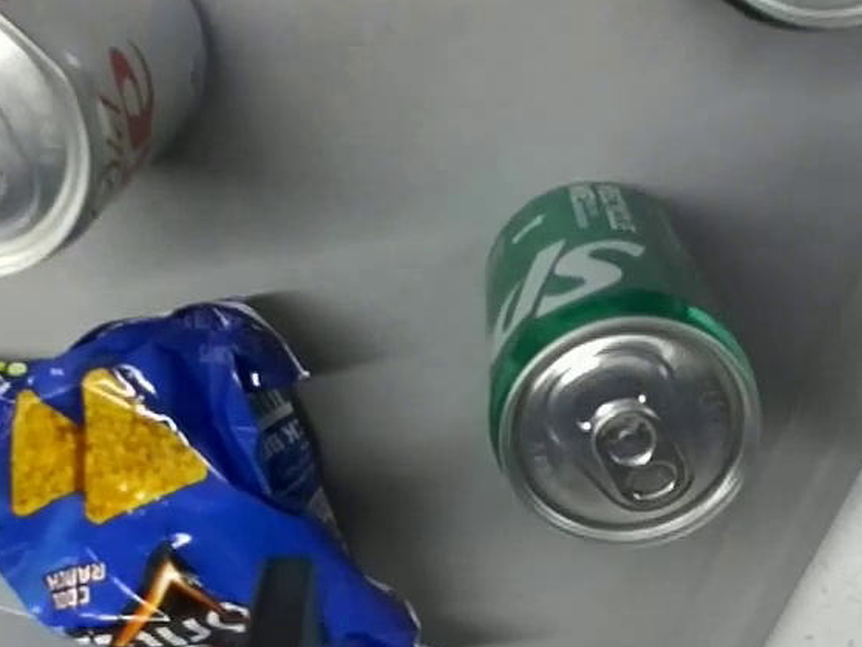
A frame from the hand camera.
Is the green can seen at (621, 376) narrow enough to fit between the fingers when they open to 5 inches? yes
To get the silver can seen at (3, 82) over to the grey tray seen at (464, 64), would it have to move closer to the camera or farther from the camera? farther
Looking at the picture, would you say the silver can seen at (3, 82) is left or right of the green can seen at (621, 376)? left
